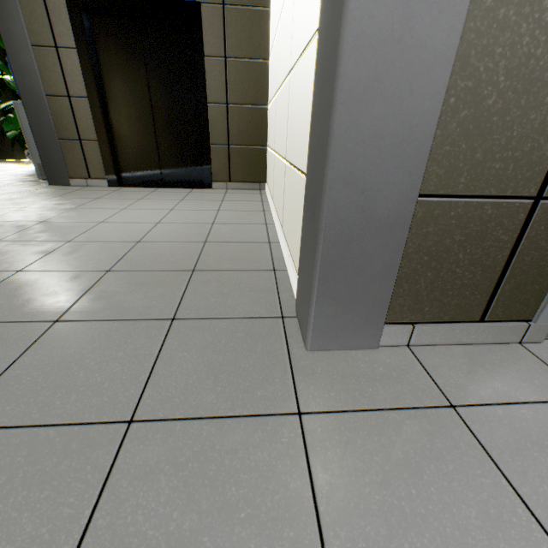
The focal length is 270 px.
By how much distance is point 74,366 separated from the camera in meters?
0.98

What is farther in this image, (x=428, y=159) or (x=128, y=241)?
(x=128, y=241)

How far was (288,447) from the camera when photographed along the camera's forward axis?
75 cm

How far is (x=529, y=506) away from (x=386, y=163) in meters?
0.92

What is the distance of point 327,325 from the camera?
3.42ft

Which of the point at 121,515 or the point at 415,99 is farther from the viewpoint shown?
the point at 415,99

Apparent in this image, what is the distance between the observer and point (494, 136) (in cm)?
81

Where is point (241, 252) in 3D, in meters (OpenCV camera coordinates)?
(-0.23, -0.16, 1.98)

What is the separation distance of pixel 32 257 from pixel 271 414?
1.90 meters

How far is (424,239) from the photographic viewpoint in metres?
0.94

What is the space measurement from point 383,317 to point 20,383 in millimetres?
1282

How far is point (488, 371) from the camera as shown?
40.5 inches

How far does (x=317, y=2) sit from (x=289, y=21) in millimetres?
893

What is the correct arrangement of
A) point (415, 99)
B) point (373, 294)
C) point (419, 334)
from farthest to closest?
point (419, 334), point (373, 294), point (415, 99)

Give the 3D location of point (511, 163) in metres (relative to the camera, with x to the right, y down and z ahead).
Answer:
(0.73, -0.34, 0.85)

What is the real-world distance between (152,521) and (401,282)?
0.99 m

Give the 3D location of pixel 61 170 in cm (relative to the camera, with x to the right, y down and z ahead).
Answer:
(-300, -145, 386)

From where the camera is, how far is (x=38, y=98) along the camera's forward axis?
347 centimetres

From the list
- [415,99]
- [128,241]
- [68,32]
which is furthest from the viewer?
[68,32]

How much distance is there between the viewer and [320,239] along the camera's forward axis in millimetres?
882

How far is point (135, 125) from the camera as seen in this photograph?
3809 millimetres

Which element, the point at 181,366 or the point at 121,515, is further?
the point at 181,366

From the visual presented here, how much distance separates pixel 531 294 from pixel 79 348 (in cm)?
179
